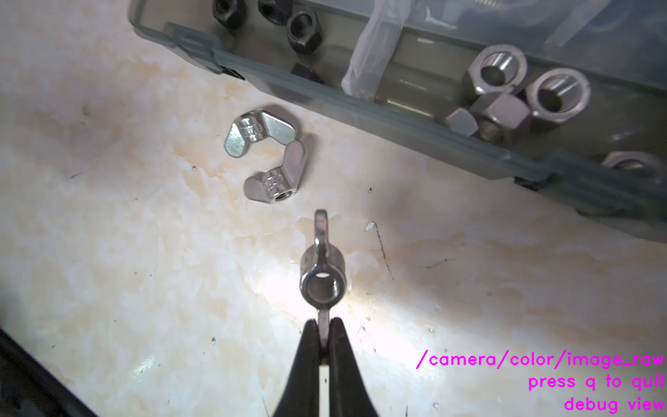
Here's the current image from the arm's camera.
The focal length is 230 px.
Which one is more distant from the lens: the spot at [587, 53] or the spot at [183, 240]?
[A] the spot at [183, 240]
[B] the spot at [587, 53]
A
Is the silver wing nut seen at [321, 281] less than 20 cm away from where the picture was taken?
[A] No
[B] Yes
B
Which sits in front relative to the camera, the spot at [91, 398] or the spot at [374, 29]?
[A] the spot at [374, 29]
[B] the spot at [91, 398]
A
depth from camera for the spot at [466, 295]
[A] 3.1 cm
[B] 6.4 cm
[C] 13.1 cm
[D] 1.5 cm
C
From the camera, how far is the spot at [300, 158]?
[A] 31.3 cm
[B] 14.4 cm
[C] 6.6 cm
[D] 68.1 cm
B
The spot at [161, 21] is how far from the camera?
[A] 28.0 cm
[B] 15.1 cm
B
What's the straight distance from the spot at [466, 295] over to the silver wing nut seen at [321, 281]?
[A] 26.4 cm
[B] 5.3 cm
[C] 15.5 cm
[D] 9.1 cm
D
